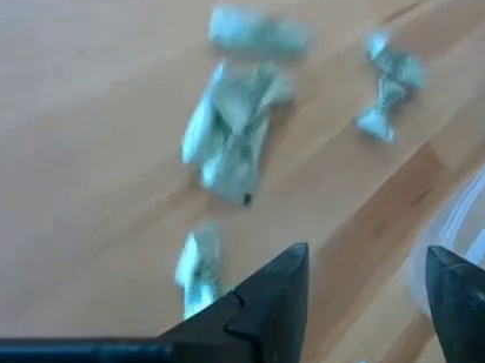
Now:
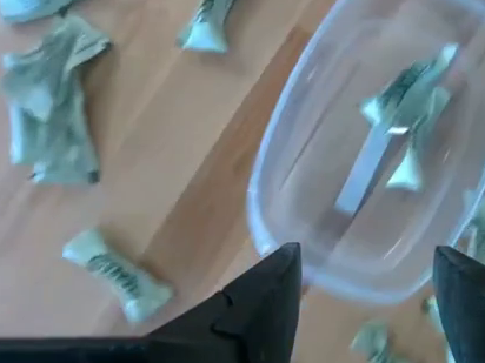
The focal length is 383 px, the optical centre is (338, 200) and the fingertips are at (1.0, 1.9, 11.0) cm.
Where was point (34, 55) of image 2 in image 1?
[249, 78]
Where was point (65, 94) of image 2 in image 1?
[254, 119]
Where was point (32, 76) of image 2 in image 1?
[241, 94]
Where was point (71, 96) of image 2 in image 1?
[257, 123]
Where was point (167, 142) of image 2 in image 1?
[321, 193]
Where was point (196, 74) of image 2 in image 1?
[354, 147]
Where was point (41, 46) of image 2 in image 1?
[255, 74]
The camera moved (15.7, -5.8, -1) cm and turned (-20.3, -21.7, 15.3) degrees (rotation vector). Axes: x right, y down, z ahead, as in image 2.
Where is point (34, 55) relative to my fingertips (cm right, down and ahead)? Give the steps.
Same point in image 1: (249, 78)
Lens distortion: small
Corrected for the turn = (249, 78) rotated by (20.3, 21.7, -15.3) degrees = (339, -76)
Parallax in x = 339 − 34 = 305 px
Pixels from centre = 339 − 338 = 1 px
Depth = (focal length × move right − pixels from centre × move ahead) ÷ parallax = (383 × 15.7 − 1 × (-1)) ÷ 305 = (6013.1 − (-1)) ÷ 305 = 6014.1 ÷ 305 = 19.7 cm
Right of the camera ≈ -15.8 cm
Down from the camera ≈ -7.6 cm
Offset = (right, down, depth) − fingertips = (-15.8, -7.6, 19.7) − (1.0, 1.9, 11.0) = (-16.8, -9.5, 8.7) cm
Between the fingers? no
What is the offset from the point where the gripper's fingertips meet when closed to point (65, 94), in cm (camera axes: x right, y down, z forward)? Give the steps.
Same point in image 1: (254, 119)
Lens distortion: small
Corrected for the turn = (254, 119) rotated by (20.3, 21.7, -15.3) degrees = (359, -28)
Parallax in x = 359 − 65 = 294 px
Pixels from centre = 359 − 338 = 21 px
Depth = (focal length × move right − pixels from centre × move ahead) ÷ parallax = (383 × 15.7 − 21 × (-1)) ÷ 294 = (6013.1 − (-21)) ÷ 294 = 6034.1 ÷ 294 = 20.5 cm
Right of the camera ≈ -14.8 cm
Down from the camera ≈ -5.8 cm
Offset = (right, down, depth) − fingertips = (-14.8, -5.8, 20.5) − (1.0, 1.9, 11.0) = (-15.8, -7.7, 9.5) cm
Between the fingers? no
